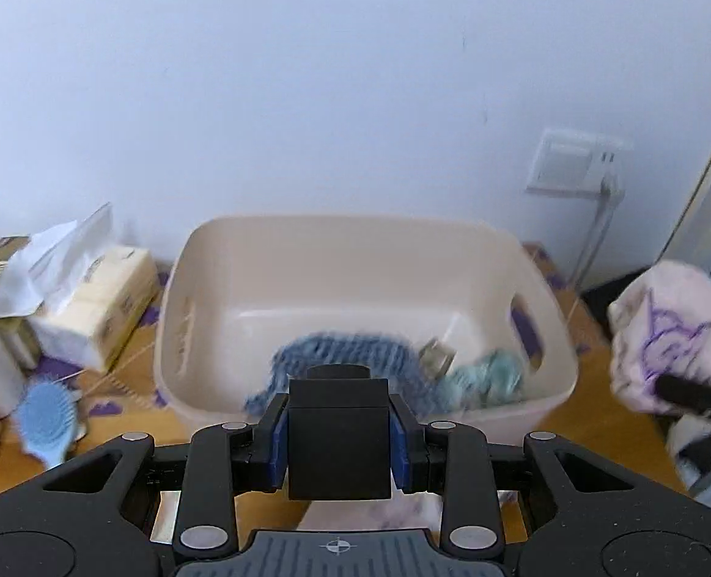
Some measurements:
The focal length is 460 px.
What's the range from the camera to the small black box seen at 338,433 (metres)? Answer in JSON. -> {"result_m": 0.125}
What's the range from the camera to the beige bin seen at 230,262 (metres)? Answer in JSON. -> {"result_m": 0.411}
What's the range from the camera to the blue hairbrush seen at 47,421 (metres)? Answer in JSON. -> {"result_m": 0.311}
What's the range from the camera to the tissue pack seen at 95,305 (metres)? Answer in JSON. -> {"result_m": 0.360}
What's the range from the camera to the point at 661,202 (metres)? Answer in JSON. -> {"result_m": 0.636}
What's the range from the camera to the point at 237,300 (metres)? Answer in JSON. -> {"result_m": 0.441}
